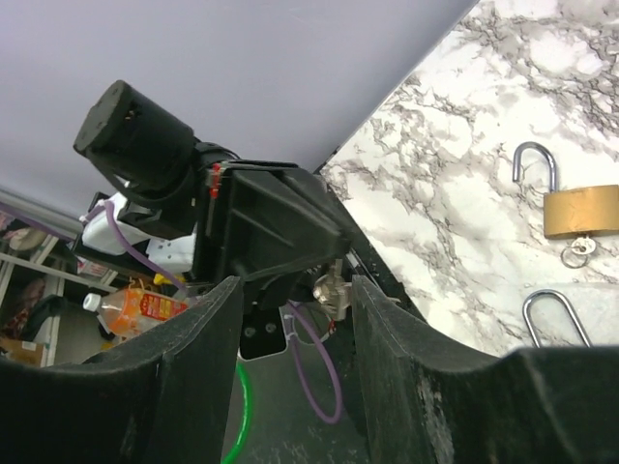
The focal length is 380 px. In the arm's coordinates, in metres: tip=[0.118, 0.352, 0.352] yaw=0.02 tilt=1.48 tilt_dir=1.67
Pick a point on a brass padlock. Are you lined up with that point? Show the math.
Brass padlock: pixel (585, 212)
Where the gripper would land, going straight down: (531, 399)
Offset right in the image ~ 0.106 m
Offset up in the image ~ 0.161 m
Image right, in the arm's axes = (cos(yaw), sin(yaw)) = (cos(0.02), sin(0.02)) = (1.000, 0.020)
Image up, in the arm's axes = (-sin(yaw), cos(yaw)) = (-0.020, 1.000)
Move = offset right * image right + offset up * image up = 0.106 * (1.000, 0.020) + 0.161 * (-0.020, 1.000) = (0.103, 0.163) m
New position = tip + move = (0.118, 0.352) + (0.103, 0.163) = (0.221, 0.515) m
Distance to move = sqrt(0.103**2 + 0.163**2) = 0.193 m
Lined up (within 0.02 m)? 0.193 >= 0.02, so no
